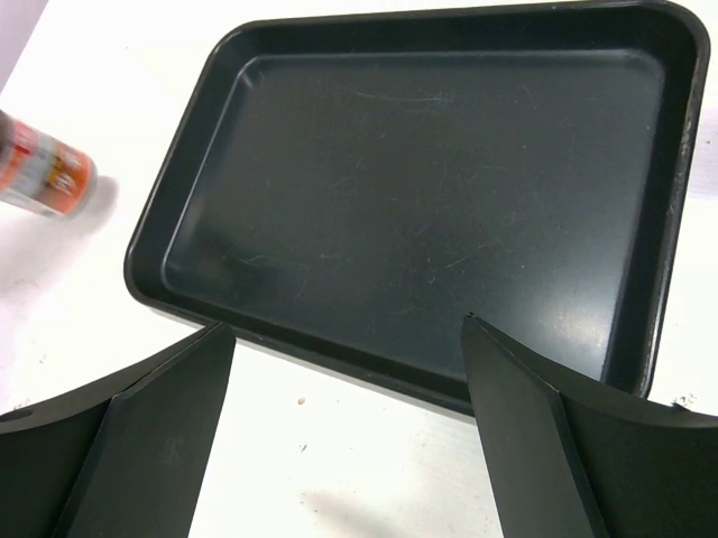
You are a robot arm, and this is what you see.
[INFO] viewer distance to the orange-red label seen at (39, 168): 0.329 metres
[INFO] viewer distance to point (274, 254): 0.308 metres
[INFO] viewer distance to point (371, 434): 0.249 metres
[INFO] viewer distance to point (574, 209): 0.242 metres
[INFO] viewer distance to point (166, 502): 0.099 metres
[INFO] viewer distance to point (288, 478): 0.260 metres
